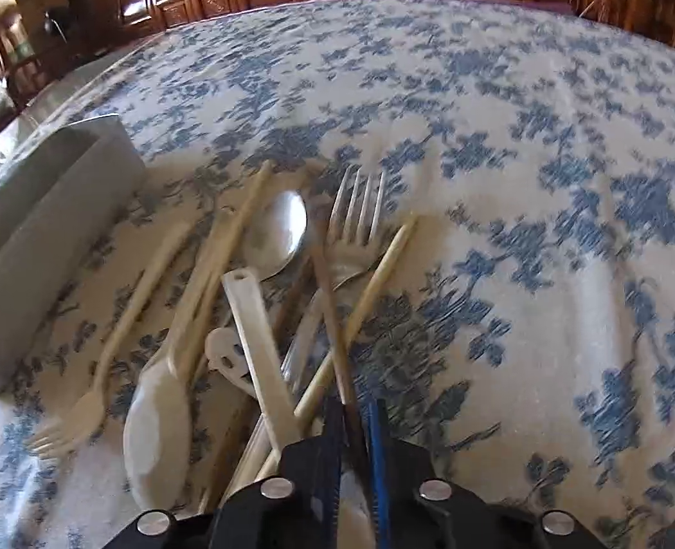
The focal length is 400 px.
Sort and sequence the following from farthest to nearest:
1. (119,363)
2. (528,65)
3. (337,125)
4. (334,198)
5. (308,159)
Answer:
(528,65), (337,125), (308,159), (334,198), (119,363)

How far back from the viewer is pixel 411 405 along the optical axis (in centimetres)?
13.5

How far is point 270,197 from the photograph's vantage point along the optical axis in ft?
0.724

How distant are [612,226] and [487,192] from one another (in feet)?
0.234

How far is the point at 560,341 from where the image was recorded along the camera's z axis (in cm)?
13.9

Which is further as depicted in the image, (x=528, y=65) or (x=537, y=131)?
(x=528, y=65)

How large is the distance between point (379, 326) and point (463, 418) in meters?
0.050

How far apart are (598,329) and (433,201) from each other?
0.341 feet

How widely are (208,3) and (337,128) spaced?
1.464 m

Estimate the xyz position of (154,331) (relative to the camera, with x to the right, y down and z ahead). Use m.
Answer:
(-0.090, 0.026, 0.178)

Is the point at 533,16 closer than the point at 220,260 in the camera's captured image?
No

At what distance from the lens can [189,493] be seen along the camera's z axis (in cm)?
12.6

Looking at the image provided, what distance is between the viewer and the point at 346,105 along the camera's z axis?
11.13 inches

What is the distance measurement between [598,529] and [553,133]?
0.772 ft

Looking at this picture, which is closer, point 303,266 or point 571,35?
point 303,266

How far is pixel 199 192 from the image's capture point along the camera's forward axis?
9.53 inches

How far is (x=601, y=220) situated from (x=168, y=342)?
220 millimetres

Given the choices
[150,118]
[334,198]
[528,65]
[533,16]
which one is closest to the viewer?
[334,198]

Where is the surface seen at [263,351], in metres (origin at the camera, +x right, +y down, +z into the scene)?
(-0.027, 0.028, 0.142)

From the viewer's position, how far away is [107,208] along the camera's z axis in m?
0.240

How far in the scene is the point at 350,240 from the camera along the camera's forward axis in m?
0.191

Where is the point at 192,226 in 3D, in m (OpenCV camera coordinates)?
(-0.085, -0.029, 0.222)

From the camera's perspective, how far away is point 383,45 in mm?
365
